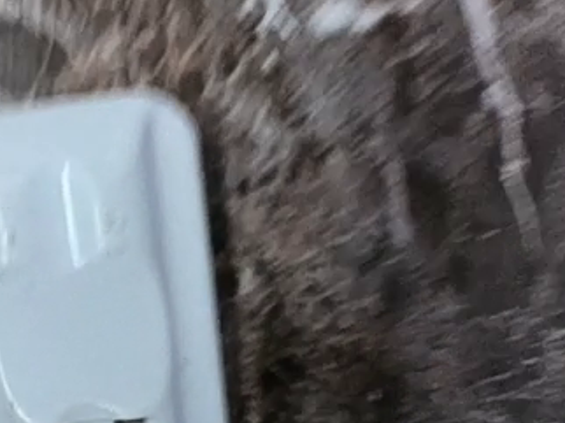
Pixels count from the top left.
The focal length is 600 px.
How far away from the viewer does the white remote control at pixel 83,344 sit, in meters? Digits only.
0.092
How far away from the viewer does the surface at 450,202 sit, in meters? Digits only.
0.131
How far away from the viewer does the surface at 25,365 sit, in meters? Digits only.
0.090
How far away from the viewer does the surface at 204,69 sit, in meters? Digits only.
0.116
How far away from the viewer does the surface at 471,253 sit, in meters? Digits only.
0.133
